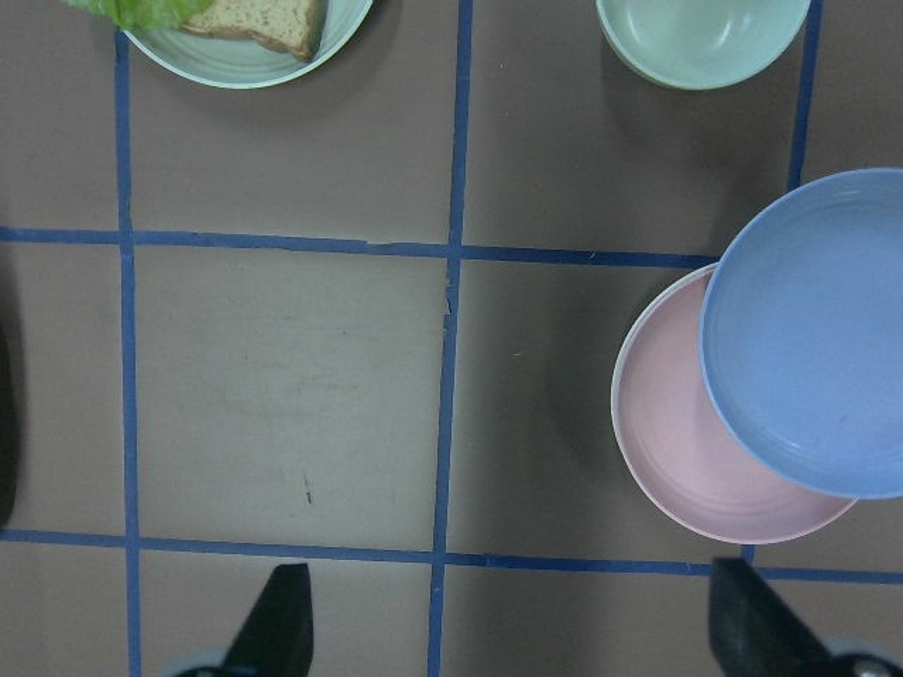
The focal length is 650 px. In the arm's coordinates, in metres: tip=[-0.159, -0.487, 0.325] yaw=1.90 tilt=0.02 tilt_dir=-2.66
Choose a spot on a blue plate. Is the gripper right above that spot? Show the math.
Blue plate: pixel (800, 330)
Going straight down, the gripper lands at: (476, 373)
Error right in the image ≈ 0.230 m
Error up in the image ≈ 0.030 m
Image right, in the arm's axes = (cos(yaw), sin(yaw)) = (cos(1.90), sin(1.90)) = (-0.323, 0.946)
Image up, in the arm's axes = (-sin(yaw), cos(yaw)) = (-0.946, -0.323)
Move = error right × image right + error up × image up = 0.230 × (-0.323, 0.946) + 0.030 × (-0.946, -0.323) = (-0.103, 0.208) m
Target = tip + move = (-0.159, -0.487) + (-0.103, 0.208) = (-0.262, -0.279) m
Distance to move = √((-0.103)² + 0.208²) = 0.232 m
Lined up (within 0.02 m)? 0.232 ≥ 0.02, so no
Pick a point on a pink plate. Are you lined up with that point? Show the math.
Pink plate: pixel (694, 471)
Going straight down, the gripper lands at: (476, 373)
Error right in the image ≈ 0.163 m
Error up in the image ≈ -0.077 m
Image right, in the arm's axes = (cos(yaw), sin(yaw)) = (cos(1.90), sin(1.90)) = (-0.323, 0.946)
Image up, in the arm's axes = (-sin(yaw), cos(yaw)) = (-0.946, -0.323)
Move = error right × image right + error up × image up = 0.163 × (-0.323, 0.946) + (-0.077) × (-0.946, -0.323) = (0.020, 0.179) m
Target = tip + move = (-0.159, -0.487) + (0.020, 0.179) = (-0.139, -0.308) m
Distance to move = √(0.020² + 0.179²) = 0.180 m
Lined up (within 0.02 m)? 0.180 ≥ 0.02, so no
